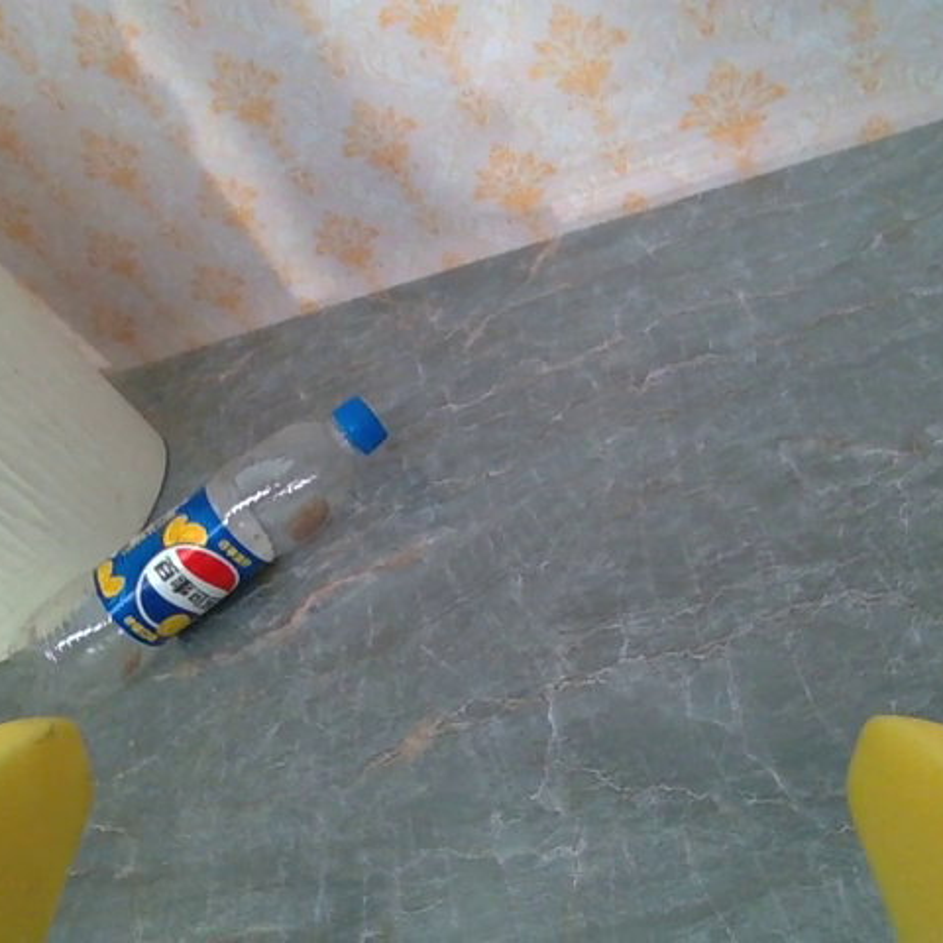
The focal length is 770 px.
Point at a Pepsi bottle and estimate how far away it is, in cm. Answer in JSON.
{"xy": [97, 633], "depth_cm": 40.3}
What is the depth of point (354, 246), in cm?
58.4
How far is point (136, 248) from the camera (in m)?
0.639
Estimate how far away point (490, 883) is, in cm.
26.9
